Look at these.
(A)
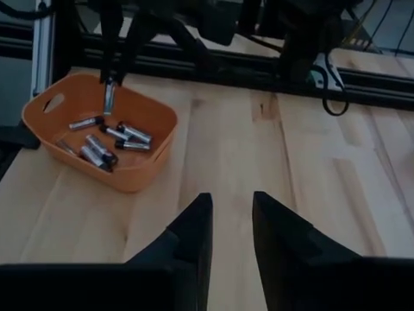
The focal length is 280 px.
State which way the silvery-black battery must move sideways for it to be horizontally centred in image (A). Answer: right
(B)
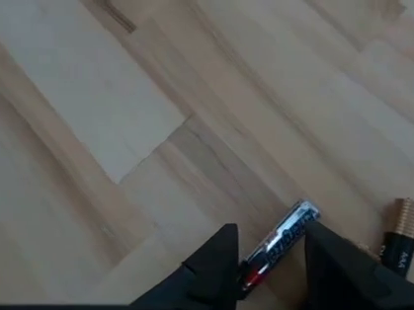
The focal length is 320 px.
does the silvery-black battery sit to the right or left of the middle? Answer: right
